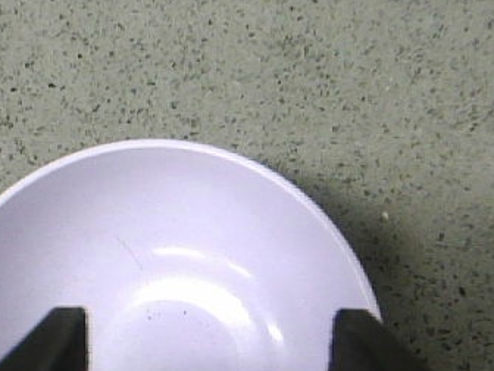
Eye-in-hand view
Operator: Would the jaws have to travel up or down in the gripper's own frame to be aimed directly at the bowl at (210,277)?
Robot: down
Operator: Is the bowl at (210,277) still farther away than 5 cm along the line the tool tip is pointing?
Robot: yes
